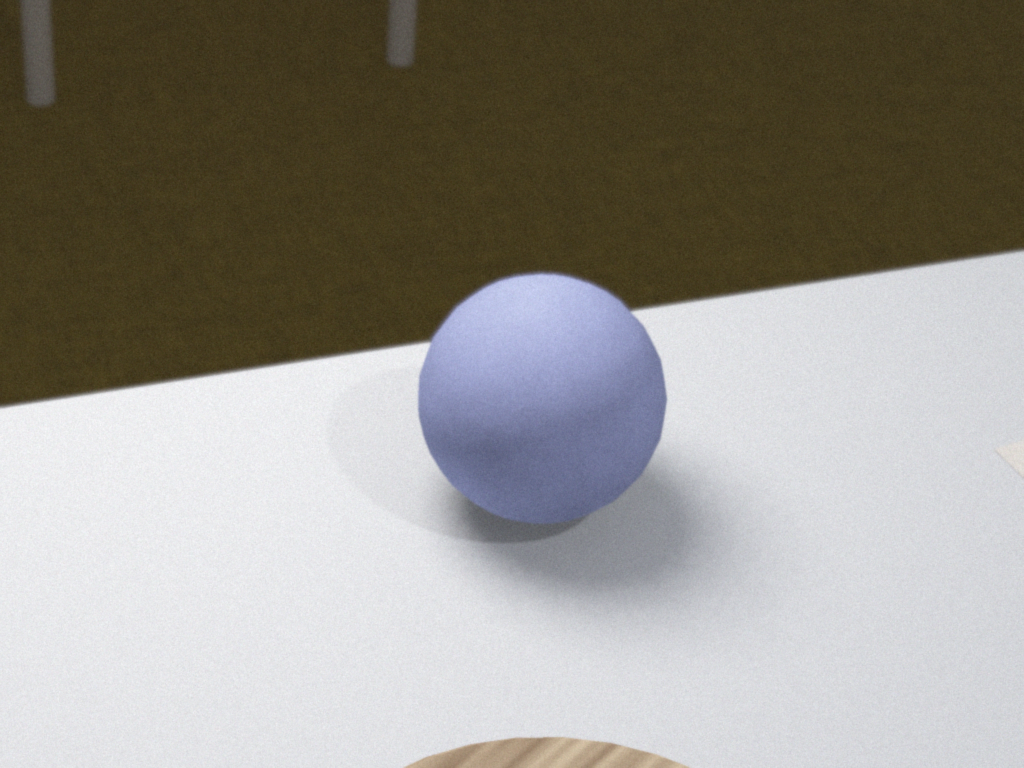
Is it more than 24 cm from the camera to the spot at 53,683? (Y/N)
Y.
Is it more than 20 cm from the camera to the ball at 542,398? (Y/N)
Y.
Is it more than 24 cm from the camera to the spot at 836,470? (Y/N)
Y.
Is it more than 500 cm from the camera to the spot at 753,7? (Y/N)
N.
Is it more than 80 cm from the camera to the spot at 582,581? (Y/N)
N.
